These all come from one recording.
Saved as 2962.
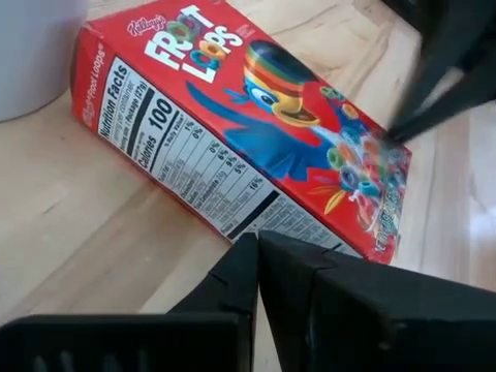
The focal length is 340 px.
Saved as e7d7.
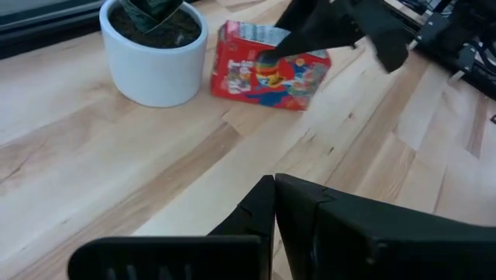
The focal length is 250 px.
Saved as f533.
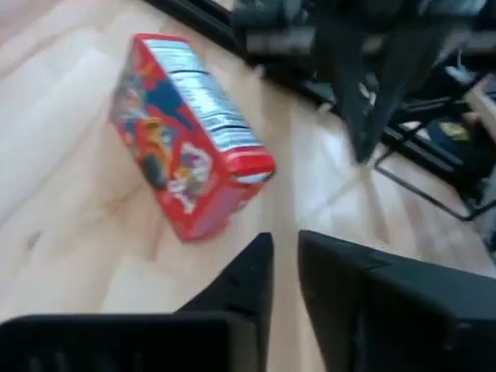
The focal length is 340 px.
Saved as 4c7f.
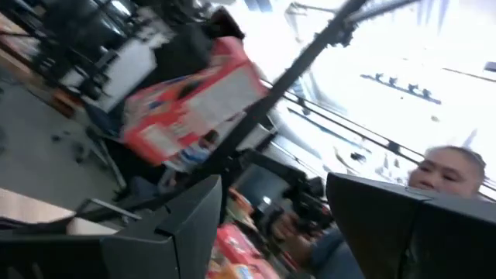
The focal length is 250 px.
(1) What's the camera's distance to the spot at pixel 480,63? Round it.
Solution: 206 cm
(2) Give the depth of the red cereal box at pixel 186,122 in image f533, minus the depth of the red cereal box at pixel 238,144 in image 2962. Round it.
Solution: 10 cm
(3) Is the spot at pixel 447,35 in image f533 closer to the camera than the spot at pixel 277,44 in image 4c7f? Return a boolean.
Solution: true
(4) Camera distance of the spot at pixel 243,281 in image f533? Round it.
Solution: 7 cm
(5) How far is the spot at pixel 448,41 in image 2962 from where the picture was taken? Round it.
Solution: 13 cm
